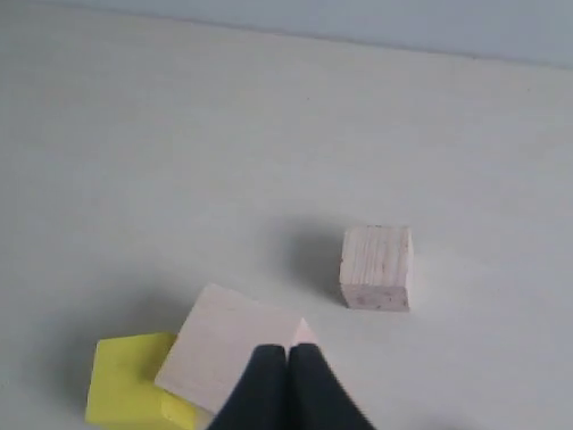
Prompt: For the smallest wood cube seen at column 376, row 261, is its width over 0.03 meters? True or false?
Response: True.

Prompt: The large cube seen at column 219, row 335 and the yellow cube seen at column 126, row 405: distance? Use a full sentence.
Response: A string stretched from the large cube seen at column 219, row 335 to the yellow cube seen at column 126, row 405 would measure 0.087 meters.

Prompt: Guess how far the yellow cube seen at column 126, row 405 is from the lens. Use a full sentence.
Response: The distance from the camera to the yellow cube seen at column 126, row 405 is 0.402 meters.

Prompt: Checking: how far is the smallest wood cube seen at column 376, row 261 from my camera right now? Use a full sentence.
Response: The smallest wood cube seen at column 376, row 261 has a depth from the camera of 0.419 meters.

